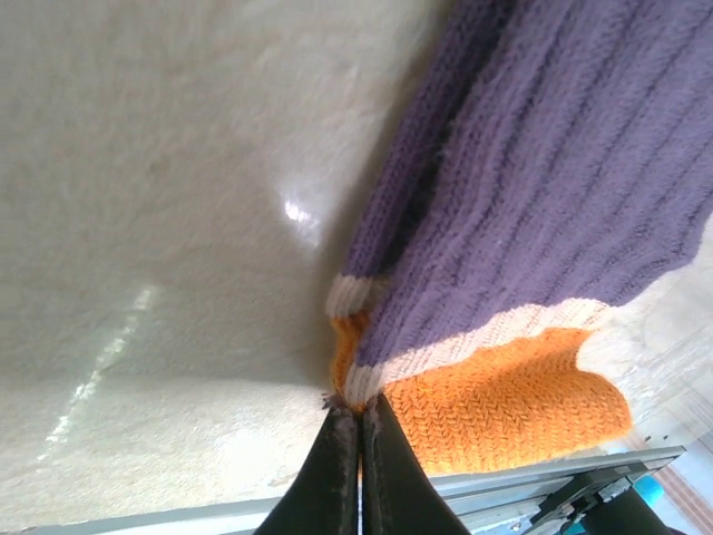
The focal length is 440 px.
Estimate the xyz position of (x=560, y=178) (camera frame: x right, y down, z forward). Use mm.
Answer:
(37, -15, 76)

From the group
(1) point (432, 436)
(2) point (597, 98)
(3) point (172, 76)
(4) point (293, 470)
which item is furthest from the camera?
(4) point (293, 470)

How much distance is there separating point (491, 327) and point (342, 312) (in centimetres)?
3.7

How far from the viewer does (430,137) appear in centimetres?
6.4

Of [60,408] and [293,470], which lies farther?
[293,470]

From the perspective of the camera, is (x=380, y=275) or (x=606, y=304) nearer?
(x=380, y=275)

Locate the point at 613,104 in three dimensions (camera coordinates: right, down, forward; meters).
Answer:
(0.043, -0.026, 0.070)

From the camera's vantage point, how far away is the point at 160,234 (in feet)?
0.198

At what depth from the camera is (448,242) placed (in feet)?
0.236

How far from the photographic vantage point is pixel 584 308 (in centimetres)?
11.1

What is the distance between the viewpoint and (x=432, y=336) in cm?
8.7

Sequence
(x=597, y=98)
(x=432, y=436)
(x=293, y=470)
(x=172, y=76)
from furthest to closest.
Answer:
(x=293, y=470) → (x=432, y=436) → (x=597, y=98) → (x=172, y=76)

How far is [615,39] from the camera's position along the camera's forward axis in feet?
0.206

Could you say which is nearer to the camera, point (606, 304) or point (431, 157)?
point (431, 157)

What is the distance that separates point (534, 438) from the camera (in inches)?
4.35

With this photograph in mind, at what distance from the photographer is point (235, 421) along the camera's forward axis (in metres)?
0.099

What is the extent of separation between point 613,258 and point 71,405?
0.380 ft

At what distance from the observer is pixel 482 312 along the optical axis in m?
0.090

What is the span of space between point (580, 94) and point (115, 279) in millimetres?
75

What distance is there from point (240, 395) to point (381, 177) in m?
0.056

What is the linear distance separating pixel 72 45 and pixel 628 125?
3.27 inches

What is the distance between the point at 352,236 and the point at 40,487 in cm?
8.0

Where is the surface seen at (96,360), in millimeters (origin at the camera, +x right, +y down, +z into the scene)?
(-42, 16, 71)
